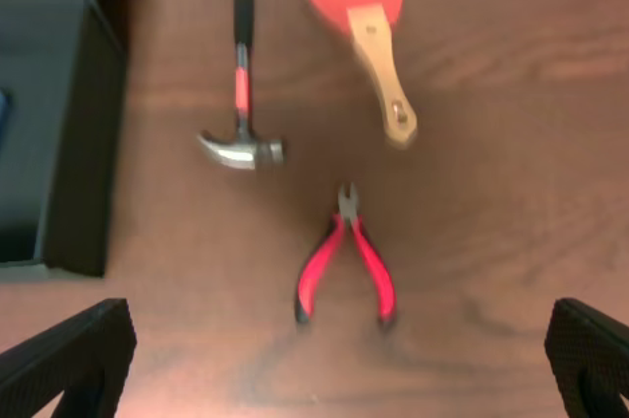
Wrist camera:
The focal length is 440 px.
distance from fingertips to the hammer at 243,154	0.25 m
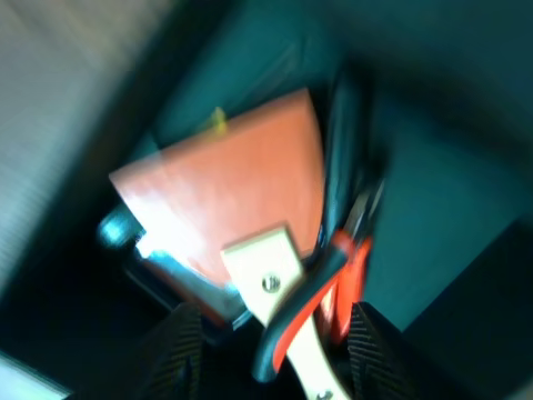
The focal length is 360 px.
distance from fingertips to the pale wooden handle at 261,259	0.08 m
